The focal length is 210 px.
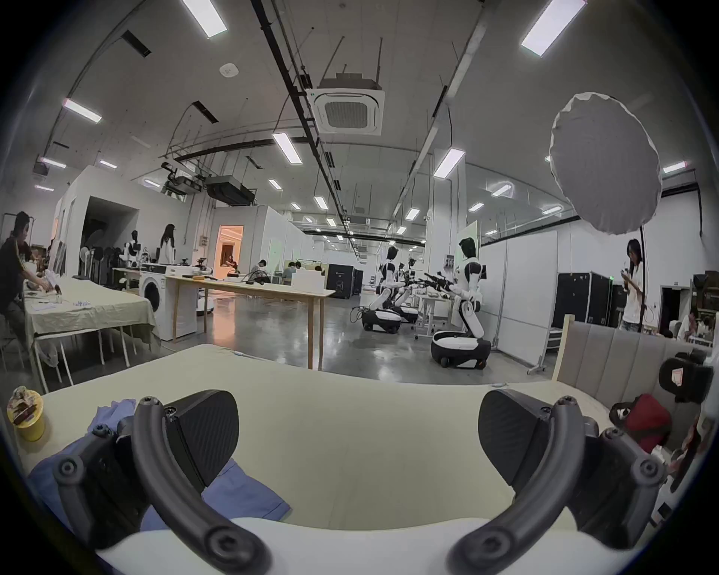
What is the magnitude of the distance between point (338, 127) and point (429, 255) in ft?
13.390

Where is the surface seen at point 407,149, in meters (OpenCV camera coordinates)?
(1.506, -4.358, 5.692)

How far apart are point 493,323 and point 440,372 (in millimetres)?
1628

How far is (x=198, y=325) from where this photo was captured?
2.532 m

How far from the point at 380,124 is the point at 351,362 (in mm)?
3357

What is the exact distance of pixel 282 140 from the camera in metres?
3.269

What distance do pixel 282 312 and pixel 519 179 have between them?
8672 millimetres

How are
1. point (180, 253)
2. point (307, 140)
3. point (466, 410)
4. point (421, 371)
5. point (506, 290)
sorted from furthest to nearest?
1. point (180, 253)
2. point (307, 140)
3. point (506, 290)
4. point (421, 371)
5. point (466, 410)

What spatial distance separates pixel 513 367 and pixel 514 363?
15.8 cm

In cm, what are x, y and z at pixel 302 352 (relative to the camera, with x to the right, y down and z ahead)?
(-69.3, 77.7, 243.8)

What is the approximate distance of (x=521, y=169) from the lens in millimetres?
4900

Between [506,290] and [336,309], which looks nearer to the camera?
[506,290]

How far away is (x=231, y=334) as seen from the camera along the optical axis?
8.524 feet

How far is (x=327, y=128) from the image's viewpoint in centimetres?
275.9

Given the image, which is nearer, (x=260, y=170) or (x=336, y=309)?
(x=336, y=309)

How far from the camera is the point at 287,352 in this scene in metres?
2.338

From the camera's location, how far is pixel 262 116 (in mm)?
4244

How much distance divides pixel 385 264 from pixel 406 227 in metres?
5.224

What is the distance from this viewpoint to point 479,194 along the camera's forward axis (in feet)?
21.743

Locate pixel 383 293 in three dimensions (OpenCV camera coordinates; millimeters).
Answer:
(423, 97, 3753)

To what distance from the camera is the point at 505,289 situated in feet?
9.221

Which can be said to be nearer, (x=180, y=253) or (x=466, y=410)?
(x=466, y=410)

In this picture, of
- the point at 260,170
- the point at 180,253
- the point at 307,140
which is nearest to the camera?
the point at 307,140
